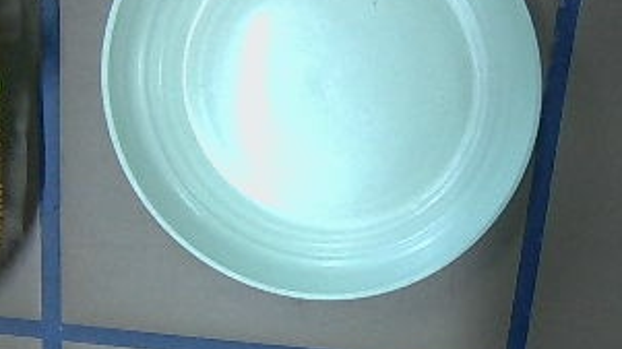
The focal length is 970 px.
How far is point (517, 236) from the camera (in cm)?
48.1
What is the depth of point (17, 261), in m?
0.484
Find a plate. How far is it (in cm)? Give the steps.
Position in the image: (325, 73)
Opposite edges: (102, 80), (540, 80)
Span in pixels = 540 − 102 = 438 px
True span ≈ 19.6 cm
Depth = focal length × true span ÷ span in pixels = 970 × 19.6 ÷ 438 = 43.4 cm
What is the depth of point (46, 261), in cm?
48.4
